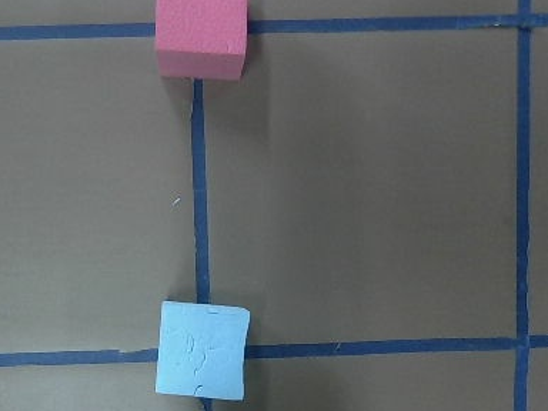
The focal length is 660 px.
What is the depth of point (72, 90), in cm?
49.0
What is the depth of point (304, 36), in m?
0.489
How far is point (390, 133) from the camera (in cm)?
49.5
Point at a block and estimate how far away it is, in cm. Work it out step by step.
Position in the image: (200, 7)
Edges: (155, 17), (246, 21)
Size in the image = √((246 − 155)² + (21 − 17)²) = 91 px
Actual size ≈ 6.2 cm
Depth = focal length × actual size ÷ size in the image = 660 × 6.2 ÷ 91 = 45.0 cm
